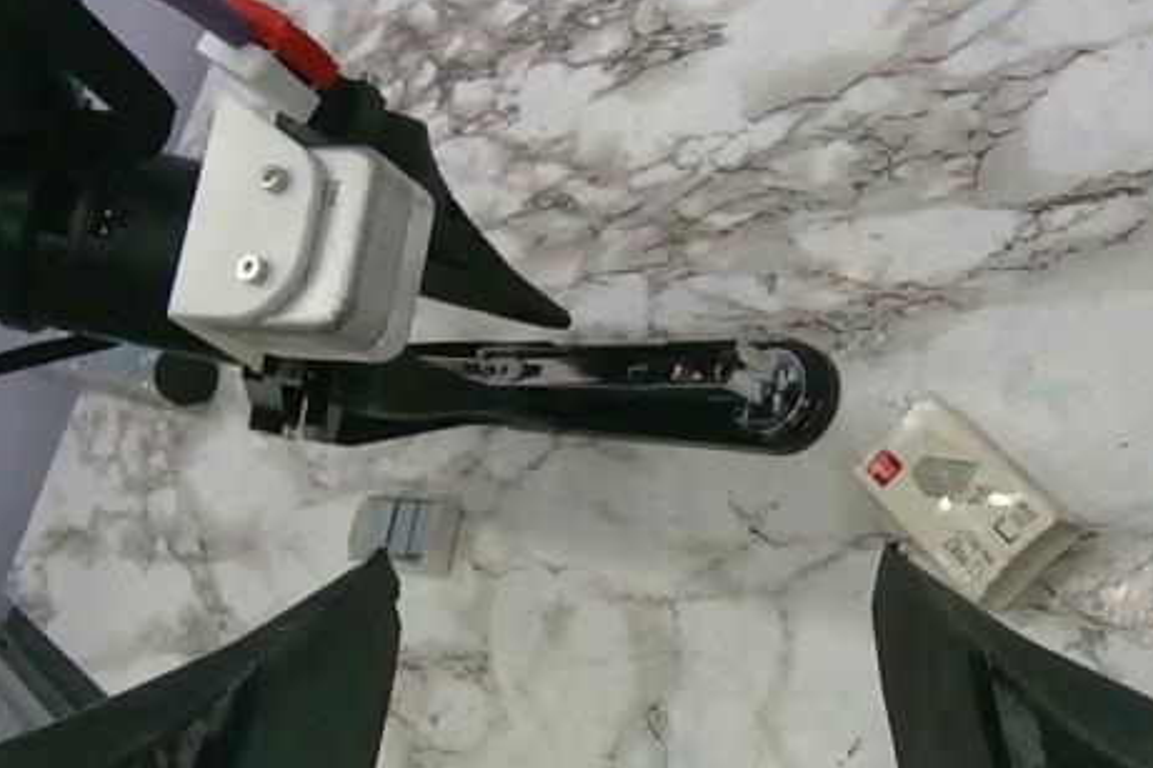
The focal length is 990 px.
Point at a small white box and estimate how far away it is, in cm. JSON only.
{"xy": [981, 519], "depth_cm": 25.0}
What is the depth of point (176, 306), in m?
0.205
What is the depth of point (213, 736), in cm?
8.9
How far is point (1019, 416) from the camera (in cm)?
26.9
